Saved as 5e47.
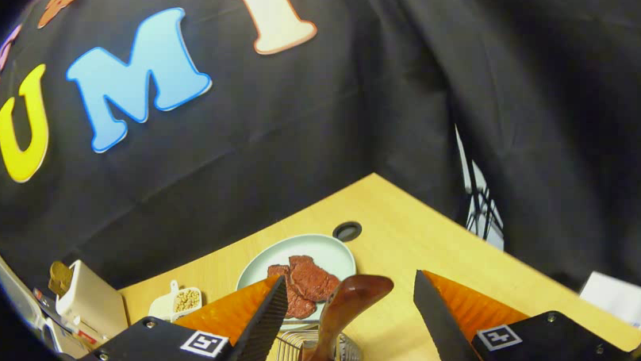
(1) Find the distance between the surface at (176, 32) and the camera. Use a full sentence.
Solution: Looking through the camera, the surface at (176, 32) is about 18 inches away.
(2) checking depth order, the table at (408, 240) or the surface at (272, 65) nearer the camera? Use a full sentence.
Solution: Comparing the table at (408, 240) and the surface at (272, 65), the smaller distance from the camera belongs to the table at (408, 240).
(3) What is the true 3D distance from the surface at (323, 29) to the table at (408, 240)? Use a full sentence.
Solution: The surface at (323, 29) and the table at (408, 240) sit about 23 inches from each other.
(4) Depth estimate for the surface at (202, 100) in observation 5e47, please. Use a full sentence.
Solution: The surface at (202, 100) in observation 5e47 sits 20 inches from the camera.
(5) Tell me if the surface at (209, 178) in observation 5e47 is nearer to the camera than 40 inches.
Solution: yes
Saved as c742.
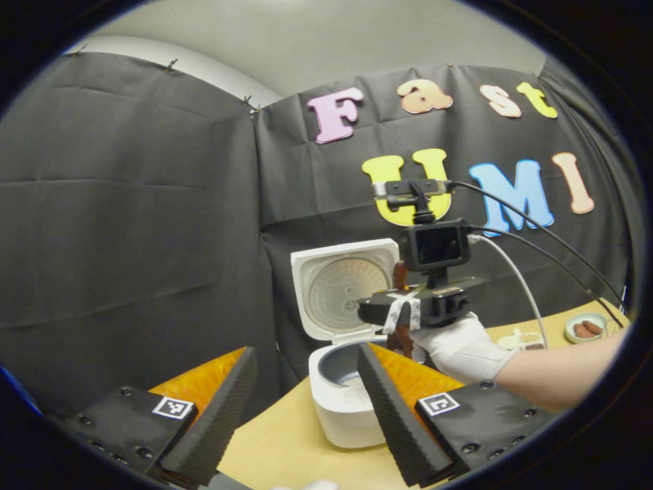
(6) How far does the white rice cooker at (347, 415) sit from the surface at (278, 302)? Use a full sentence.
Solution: The real-world distance between the surface at (278, 302) and the white rice cooker at (347, 415) is approximately 34 inches.
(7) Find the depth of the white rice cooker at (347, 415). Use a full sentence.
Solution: Seen from the camera, the white rice cooker at (347, 415) lies at a depth of 11 inches.
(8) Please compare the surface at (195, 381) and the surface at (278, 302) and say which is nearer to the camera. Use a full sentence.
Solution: In the depth comparison of the surface at (195, 381) and the surface at (278, 302), the closer one is the surface at (195, 381).
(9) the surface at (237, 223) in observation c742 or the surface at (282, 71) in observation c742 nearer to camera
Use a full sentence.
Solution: Of the two, the surface at (237, 223) in observation c742 and the surface at (282, 71) in observation c742, the one nearest the camera is the surface at (237, 223) in observation c742.
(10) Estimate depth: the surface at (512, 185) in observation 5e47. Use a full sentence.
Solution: Relative to the camera, the surface at (512, 185) in observation 5e47 sits at a depth of 21 inches.
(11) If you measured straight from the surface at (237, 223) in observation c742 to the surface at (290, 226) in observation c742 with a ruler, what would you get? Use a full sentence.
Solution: The estimated distance from the surface at (290, 226) in observation c742 to the surface at (237, 223) in observation c742 is 10 inches.
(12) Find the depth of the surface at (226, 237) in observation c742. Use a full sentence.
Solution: The surface at (226, 237) in observation c742 lies at roughly 36 inches from the camera.
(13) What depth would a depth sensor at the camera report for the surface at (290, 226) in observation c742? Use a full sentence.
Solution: The camera sees the surface at (290, 226) in observation c742 at a depth of 42 inches.
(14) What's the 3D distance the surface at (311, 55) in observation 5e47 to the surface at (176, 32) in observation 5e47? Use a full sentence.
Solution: Taking depth into account, the surface at (311, 55) in observation 5e47 and the surface at (176, 32) in observation 5e47 are 14 inches apart.
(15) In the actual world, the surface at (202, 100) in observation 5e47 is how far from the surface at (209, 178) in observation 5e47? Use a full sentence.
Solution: The direct distance between the surface at (202, 100) in observation 5e47 and the surface at (209, 178) in observation 5e47 works out to 8 inches.
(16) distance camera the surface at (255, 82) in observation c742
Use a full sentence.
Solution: The camera sees the surface at (255, 82) in observation c742 at a depth of 76 inches.
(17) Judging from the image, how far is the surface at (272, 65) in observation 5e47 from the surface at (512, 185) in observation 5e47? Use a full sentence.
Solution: The straight-line distance between the surface at (272, 65) in observation 5e47 and the surface at (512, 185) in observation 5e47 is 28 inches.
